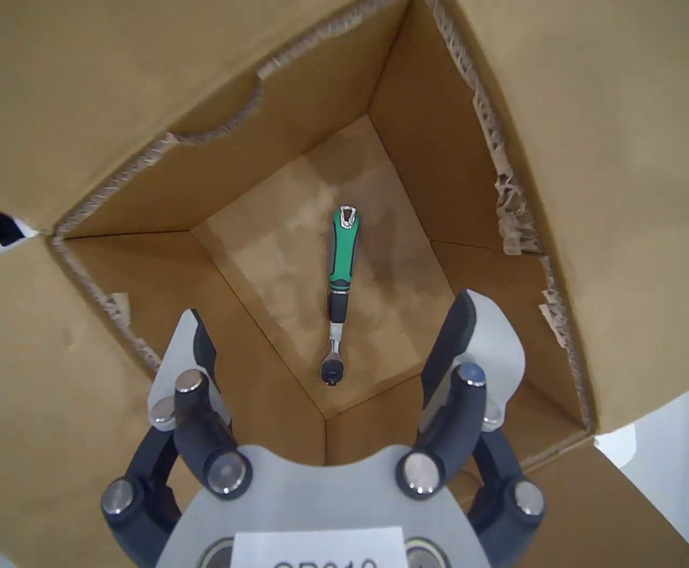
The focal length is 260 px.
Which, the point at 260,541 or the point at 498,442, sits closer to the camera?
the point at 260,541

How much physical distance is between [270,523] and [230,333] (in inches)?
8.34

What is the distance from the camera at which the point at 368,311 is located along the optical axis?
31.0 centimetres

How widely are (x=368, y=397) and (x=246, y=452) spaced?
299 millimetres

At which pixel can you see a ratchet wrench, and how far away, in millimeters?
(338,280), 277 millimeters

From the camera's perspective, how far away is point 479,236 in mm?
186

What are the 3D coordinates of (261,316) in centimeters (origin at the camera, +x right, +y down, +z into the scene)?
(-8.4, 3.3, 30.9)

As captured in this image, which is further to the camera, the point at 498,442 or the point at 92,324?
the point at 92,324

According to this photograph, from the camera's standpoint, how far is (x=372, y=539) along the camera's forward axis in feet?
0.17

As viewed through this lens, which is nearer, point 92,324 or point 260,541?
point 260,541

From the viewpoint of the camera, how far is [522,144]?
118mm

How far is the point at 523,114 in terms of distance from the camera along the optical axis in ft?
0.38

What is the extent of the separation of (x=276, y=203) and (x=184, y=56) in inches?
6.83

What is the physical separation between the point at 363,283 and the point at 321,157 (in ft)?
0.47

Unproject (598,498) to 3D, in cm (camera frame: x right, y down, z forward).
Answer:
(17.4, 13.5, 15.0)

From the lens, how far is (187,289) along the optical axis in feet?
0.73

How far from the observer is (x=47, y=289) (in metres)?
0.13

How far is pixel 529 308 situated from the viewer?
175 millimetres
